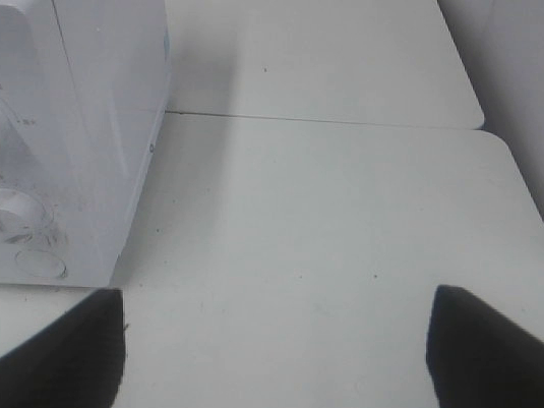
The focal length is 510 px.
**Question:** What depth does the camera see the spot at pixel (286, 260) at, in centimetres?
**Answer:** 46.0 cm

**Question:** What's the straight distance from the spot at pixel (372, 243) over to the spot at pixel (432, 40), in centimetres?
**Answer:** 40.3 cm

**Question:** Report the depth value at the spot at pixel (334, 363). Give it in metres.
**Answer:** 0.396 m

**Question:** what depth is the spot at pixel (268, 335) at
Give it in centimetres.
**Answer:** 41.0 cm

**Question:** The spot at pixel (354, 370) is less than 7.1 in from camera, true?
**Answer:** nope

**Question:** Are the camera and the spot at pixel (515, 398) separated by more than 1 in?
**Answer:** yep

